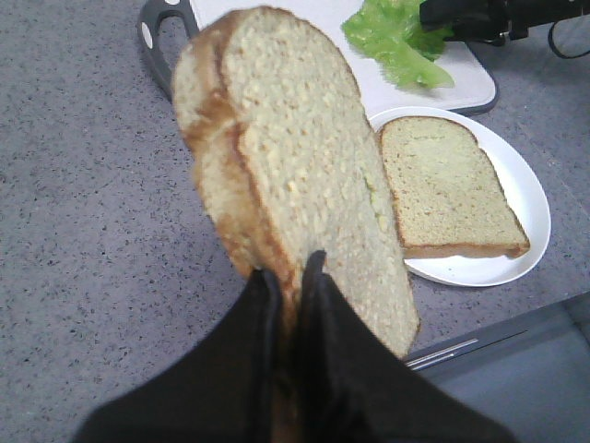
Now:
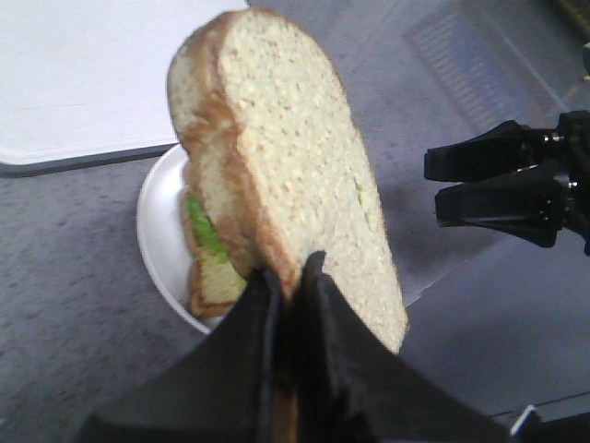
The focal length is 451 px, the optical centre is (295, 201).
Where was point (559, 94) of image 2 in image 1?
out of view
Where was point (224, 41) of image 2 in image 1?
moved
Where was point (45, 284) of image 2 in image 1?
hidden
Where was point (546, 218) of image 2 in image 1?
out of view
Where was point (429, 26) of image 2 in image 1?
out of view
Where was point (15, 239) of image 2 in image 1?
hidden
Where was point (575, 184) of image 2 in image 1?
out of view
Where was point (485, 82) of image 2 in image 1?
out of view
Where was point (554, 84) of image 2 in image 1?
out of view
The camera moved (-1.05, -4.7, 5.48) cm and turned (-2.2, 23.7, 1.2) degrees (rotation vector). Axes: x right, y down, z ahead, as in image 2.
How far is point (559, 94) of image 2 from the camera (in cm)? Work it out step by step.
In image 1: out of view, so can't triangulate
Depth ≈ 95.5 cm
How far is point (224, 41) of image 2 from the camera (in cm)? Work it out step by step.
In image 1: it moved, so can't triangulate
Depth ≈ 12.0 cm
